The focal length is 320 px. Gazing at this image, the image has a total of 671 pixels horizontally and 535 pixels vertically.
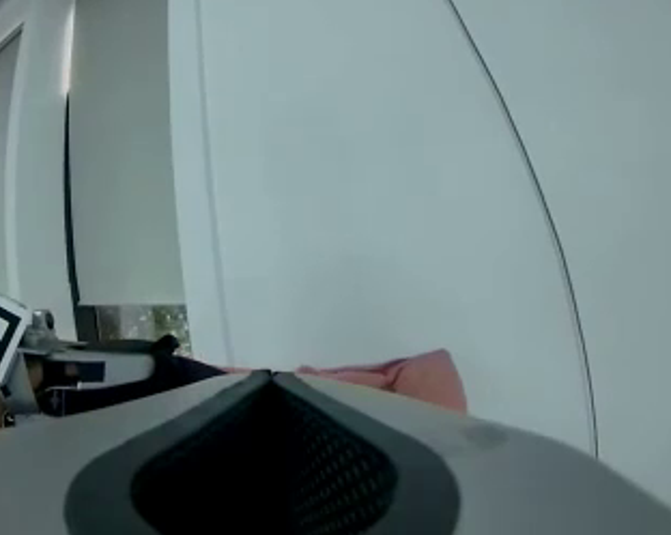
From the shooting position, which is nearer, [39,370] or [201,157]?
[39,370]

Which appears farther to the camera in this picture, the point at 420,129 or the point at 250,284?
the point at 250,284

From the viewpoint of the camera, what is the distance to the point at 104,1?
93.8 centimetres

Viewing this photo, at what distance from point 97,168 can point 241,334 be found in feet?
3.023

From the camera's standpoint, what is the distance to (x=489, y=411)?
64.9 cm

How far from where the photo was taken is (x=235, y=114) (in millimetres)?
693

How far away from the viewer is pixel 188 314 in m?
0.729

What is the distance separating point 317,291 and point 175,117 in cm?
56.6

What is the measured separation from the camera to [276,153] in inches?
26.96

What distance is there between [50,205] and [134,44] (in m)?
0.754

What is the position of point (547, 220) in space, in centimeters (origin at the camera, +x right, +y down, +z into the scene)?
(42.0, -8.1, 60.2)

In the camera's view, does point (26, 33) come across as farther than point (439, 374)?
Yes

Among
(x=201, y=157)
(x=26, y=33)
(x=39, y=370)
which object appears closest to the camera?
(x=39, y=370)

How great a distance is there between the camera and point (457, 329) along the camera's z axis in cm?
65.2

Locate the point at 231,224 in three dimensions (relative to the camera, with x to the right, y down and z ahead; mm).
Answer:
(-239, -97, 717)

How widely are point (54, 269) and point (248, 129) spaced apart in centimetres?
103.7

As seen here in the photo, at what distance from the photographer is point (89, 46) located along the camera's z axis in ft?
3.188

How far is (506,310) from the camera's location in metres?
0.632

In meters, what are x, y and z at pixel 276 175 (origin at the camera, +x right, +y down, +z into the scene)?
(-0.128, -0.204, 0.689)

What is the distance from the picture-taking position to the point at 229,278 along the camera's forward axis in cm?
72.7

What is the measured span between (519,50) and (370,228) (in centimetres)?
50.3

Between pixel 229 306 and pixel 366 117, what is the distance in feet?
1.722

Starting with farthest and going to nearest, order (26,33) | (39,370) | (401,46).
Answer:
(26,33) → (401,46) → (39,370)
